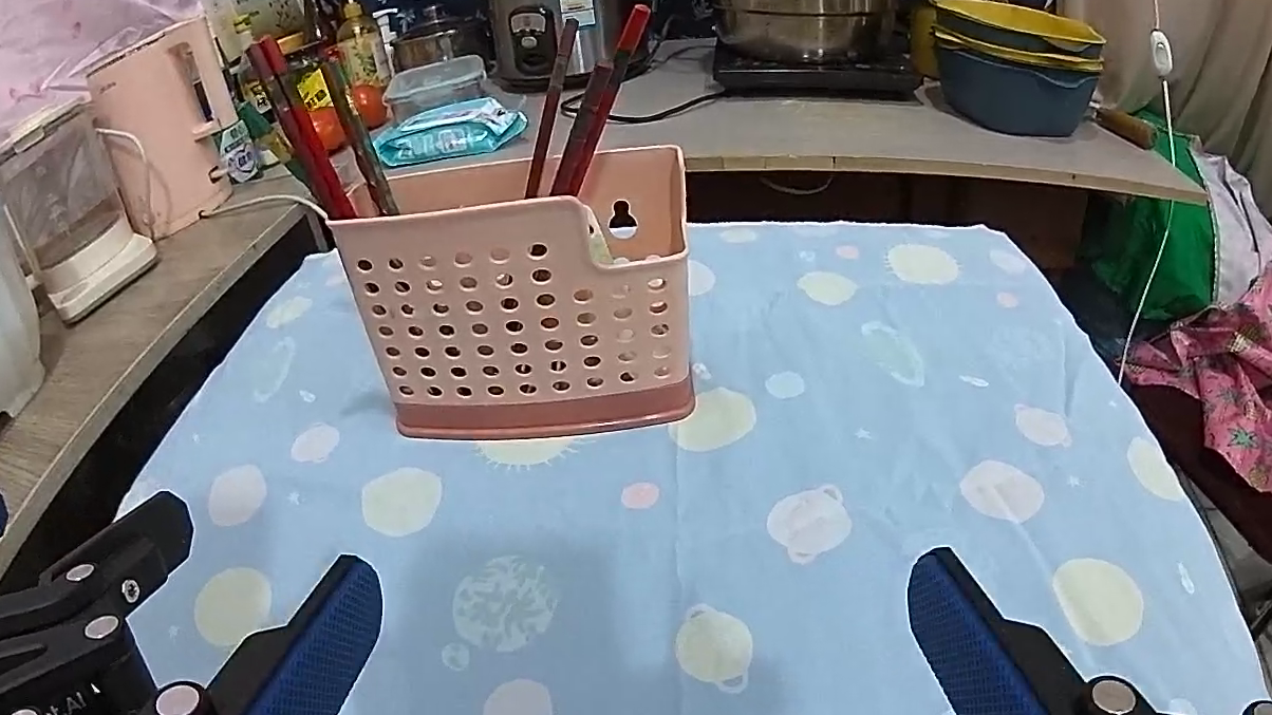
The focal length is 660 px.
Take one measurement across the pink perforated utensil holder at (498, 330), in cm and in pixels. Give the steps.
True size ≈ 15.8 cm
Edges: (503, 160), (528, 436)
Size in the image = sqrt((528 - 503)^2 + (436 - 160)^2) = 277 px
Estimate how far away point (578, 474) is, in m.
0.349
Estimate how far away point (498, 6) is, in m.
0.837
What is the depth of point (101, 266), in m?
0.524
